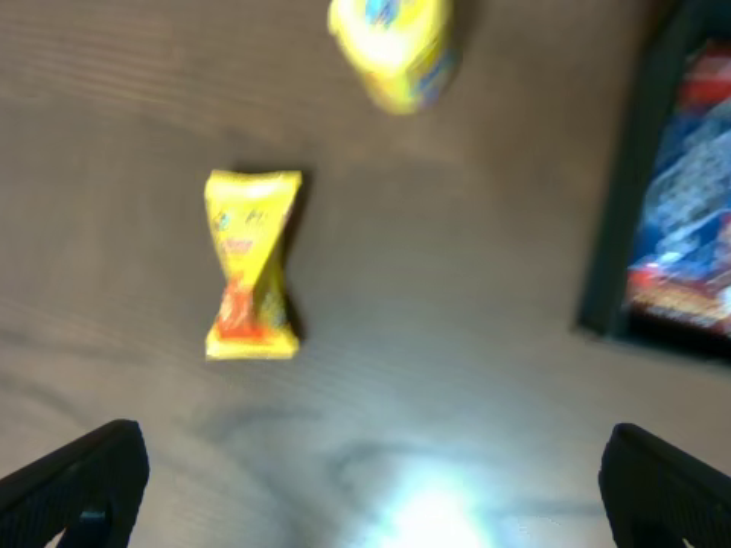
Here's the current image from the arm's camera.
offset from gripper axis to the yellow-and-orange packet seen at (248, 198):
3.2 inches to the left, then 1.1 inches down
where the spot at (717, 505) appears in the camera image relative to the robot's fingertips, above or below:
below
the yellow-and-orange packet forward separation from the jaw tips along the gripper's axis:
9.8 inches
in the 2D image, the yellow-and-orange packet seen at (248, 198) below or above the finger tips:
above
